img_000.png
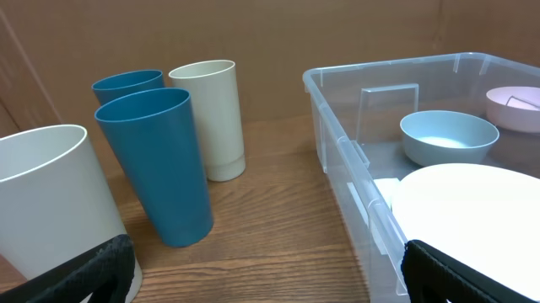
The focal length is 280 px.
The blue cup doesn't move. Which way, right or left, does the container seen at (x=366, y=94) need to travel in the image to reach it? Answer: left
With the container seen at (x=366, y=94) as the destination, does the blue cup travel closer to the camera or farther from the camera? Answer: farther
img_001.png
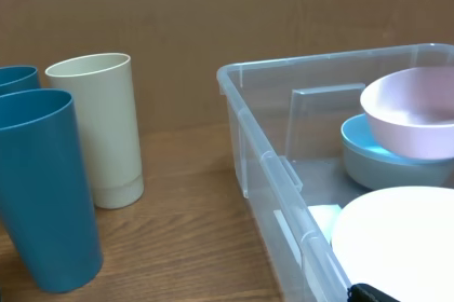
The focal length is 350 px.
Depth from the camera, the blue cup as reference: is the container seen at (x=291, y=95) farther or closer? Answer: farther
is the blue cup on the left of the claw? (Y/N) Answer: Y
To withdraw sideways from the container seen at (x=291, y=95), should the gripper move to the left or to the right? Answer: left
